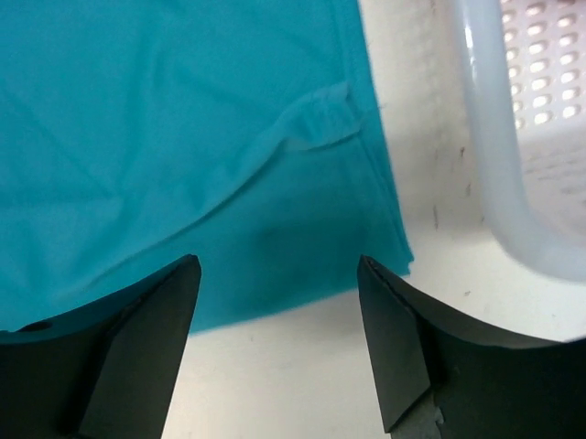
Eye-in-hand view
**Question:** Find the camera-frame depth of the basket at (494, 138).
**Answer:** 11.1 cm.

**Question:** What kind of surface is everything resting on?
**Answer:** Things are resting on a plain, pale, off-white surface.

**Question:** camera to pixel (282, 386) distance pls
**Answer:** 24.5 cm.

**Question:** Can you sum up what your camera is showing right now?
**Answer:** I see a teal piece of cloth with a fold in it lying on a pale surface, with part of a white plastic basket on the right and my two dark gripper fingers at the bottom.

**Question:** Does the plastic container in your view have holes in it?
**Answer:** Yes, it does.

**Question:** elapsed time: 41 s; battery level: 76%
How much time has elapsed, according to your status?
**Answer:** The elapsed time is 41 seconds.

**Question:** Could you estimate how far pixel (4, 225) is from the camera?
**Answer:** 22.4 cm.

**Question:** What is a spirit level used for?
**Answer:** A spirit level is used to check whether a surface is perfectly horizontal or vertical.

